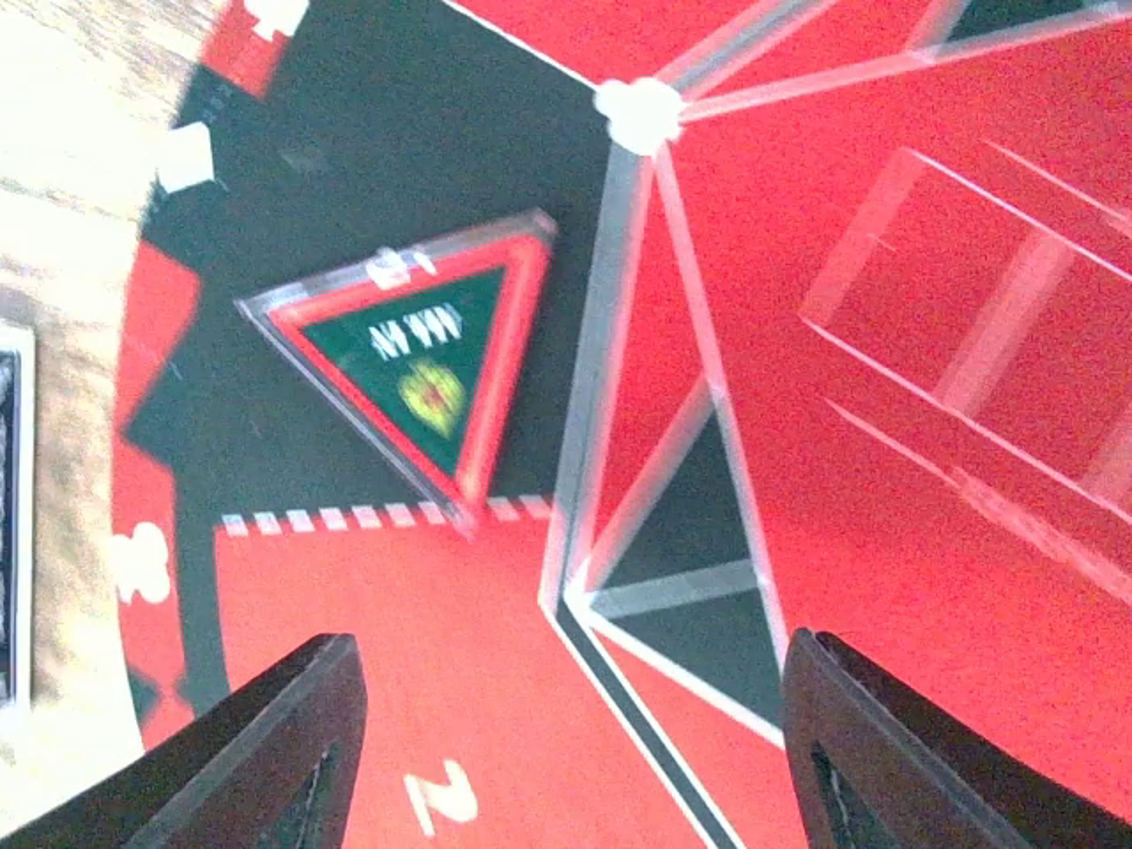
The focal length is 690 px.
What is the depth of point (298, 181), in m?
0.158
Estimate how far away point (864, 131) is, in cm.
15.2
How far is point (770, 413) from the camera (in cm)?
15.1
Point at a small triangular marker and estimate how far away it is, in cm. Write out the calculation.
Position in the image: (411, 336)
Endpoints: (349, 420), (549, 220)
Size in the image = sqrt((549 - 349)^2 + (420 - 220)^2) = 283 px
True size: about 6.3 cm
Depth = focal length * true size / size in the image = 690 * 6.3 / 283 = 15.4 cm
